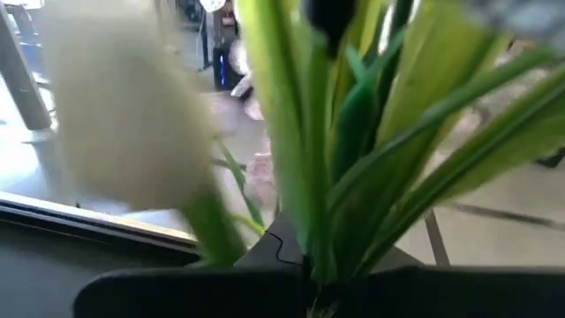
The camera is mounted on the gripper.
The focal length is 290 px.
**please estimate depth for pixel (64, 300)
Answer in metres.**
Roughly 0.319 m.

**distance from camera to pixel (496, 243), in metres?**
It's 1.649 m away.

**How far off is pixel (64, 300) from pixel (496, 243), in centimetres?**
My estimate is 200.2 cm.

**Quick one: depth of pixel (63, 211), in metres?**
The depth is 0.402 m.

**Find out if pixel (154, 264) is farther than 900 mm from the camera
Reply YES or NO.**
NO.

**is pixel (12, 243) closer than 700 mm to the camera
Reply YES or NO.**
YES.

